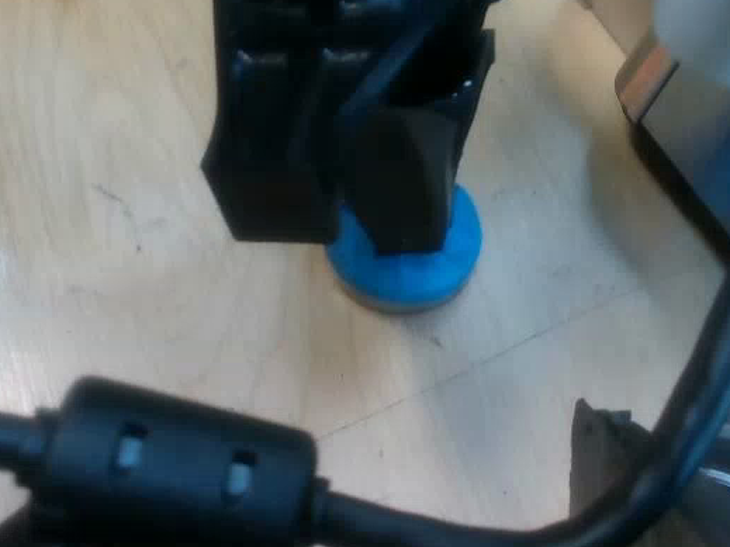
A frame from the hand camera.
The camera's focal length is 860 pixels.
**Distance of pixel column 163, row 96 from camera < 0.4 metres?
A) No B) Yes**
B

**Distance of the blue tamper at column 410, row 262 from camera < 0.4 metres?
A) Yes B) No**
A

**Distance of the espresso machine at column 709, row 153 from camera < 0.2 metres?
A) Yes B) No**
B

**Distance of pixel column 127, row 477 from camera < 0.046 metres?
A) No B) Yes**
A

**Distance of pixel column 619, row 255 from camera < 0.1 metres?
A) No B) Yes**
A

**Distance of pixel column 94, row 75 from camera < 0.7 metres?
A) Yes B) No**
A

